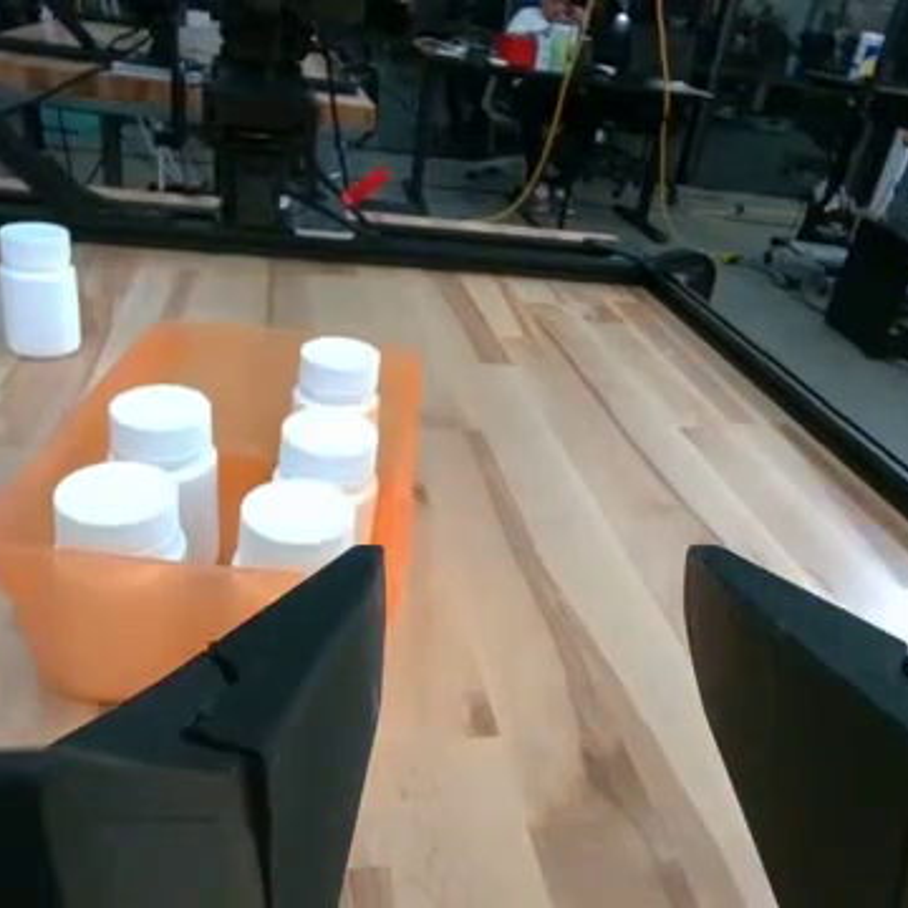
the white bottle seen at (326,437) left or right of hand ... Left.
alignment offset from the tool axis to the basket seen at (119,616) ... Left: 5 in, then down: 3 in.
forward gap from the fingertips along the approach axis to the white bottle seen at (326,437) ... 7 in.
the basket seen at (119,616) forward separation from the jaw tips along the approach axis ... 4 in.
